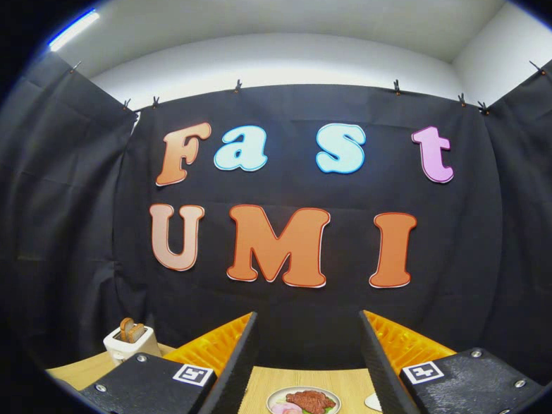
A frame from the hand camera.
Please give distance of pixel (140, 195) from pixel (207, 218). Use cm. They're about 43 cm apart.
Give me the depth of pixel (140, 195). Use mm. Estimated at 1002 mm.
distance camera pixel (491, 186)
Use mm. 666 mm.
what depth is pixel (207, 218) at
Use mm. Pixel (207, 218) sits about 900 mm away.
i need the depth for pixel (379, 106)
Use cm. The camera is 83 cm from pixel (379, 106).
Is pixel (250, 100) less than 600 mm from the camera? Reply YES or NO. NO
